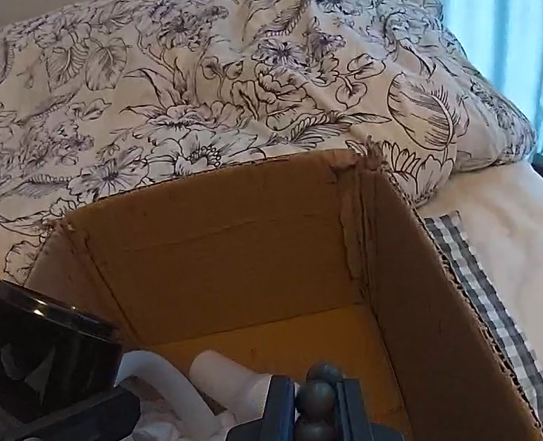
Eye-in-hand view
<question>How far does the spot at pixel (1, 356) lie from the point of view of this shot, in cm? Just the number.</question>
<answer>13.8</answer>
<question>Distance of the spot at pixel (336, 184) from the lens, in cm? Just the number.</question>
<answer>28.8</answer>
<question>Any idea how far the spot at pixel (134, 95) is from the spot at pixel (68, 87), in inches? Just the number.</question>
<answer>6.0</answer>
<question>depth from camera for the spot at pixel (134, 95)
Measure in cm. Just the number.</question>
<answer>57.1</answer>
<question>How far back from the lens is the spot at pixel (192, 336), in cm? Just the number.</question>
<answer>35.5</answer>
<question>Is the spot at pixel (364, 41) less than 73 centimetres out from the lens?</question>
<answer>yes</answer>
